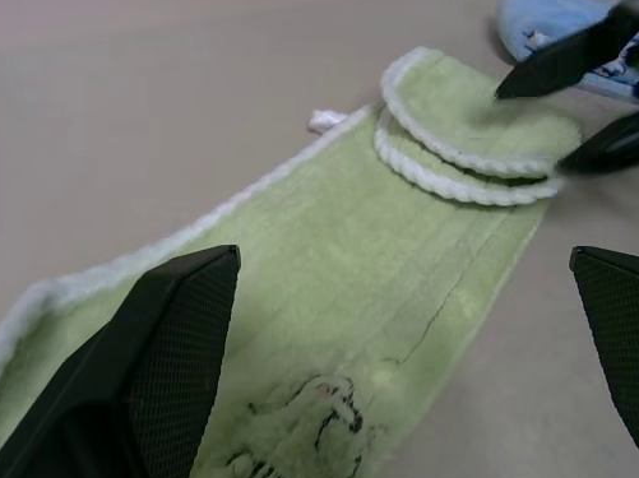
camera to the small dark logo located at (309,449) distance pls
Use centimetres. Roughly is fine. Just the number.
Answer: 15
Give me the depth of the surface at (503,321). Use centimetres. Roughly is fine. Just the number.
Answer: 20
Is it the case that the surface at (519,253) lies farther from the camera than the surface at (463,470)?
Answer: yep
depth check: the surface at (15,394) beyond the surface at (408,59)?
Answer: nope
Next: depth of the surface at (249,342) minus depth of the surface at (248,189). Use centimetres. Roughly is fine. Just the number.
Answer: -6
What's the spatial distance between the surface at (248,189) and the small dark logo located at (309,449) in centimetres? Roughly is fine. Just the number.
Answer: 12
